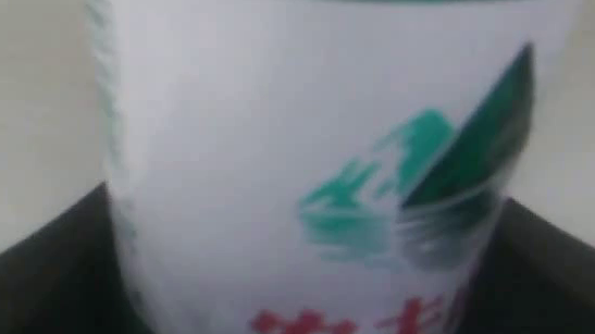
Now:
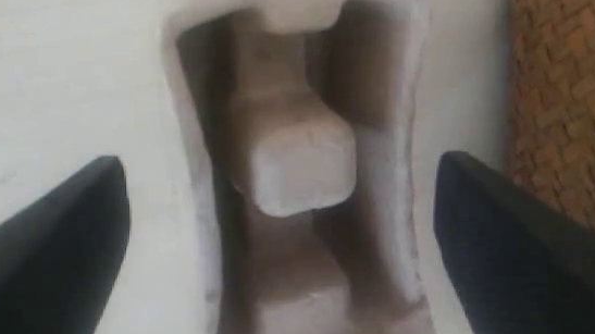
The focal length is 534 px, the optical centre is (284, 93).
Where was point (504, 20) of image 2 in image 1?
out of view
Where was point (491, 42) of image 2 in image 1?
out of view
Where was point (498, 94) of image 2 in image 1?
out of view
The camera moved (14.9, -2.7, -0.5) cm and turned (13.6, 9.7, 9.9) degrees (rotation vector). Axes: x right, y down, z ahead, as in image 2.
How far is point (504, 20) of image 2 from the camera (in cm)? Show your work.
Same point in image 1: out of view, so can't triangulate
Depth ~ 19.3 cm
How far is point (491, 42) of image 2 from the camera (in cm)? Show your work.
Same point in image 1: out of view, so can't triangulate
Depth ~ 19.3 cm
